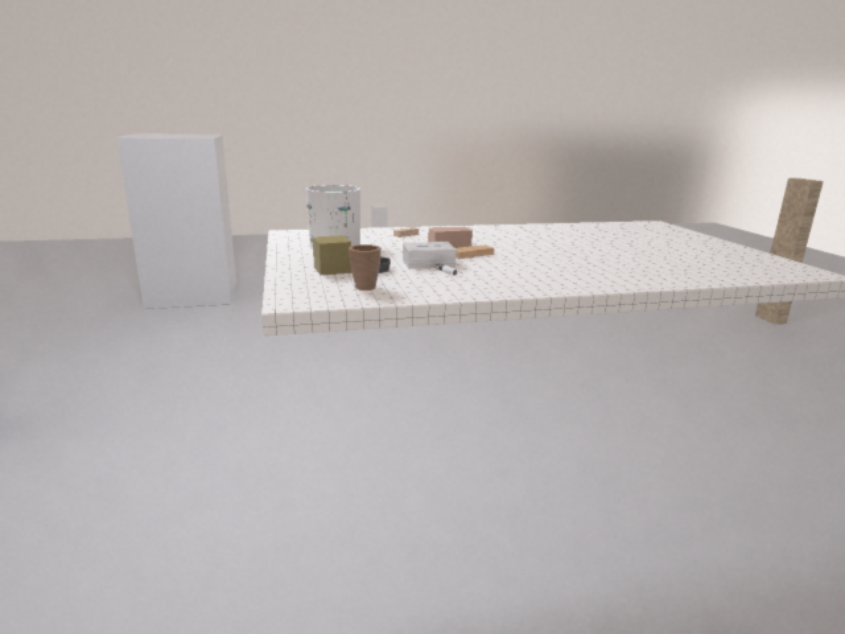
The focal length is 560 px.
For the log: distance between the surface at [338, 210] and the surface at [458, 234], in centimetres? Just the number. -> 22.7
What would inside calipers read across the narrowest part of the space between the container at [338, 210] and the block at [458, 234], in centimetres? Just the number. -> 12.9
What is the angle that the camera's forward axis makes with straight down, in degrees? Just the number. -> 70
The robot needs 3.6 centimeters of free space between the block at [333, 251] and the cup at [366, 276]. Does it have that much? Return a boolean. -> True
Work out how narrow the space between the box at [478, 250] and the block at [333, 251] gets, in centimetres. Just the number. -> 19.4
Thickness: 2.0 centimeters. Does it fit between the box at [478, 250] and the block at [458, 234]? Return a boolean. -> True
